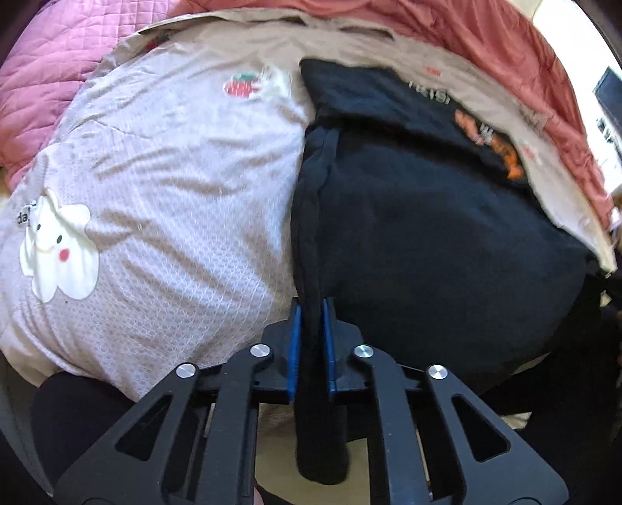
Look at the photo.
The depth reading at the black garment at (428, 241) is 16.8 centimetres.
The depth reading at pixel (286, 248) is 15.2 centimetres.
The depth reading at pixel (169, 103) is 21.0 centimetres.
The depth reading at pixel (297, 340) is 8.8 centimetres.
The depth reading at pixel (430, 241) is 16.8 centimetres.
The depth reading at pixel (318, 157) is 17.9 centimetres.
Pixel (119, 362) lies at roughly 10.2 centimetres from the camera.
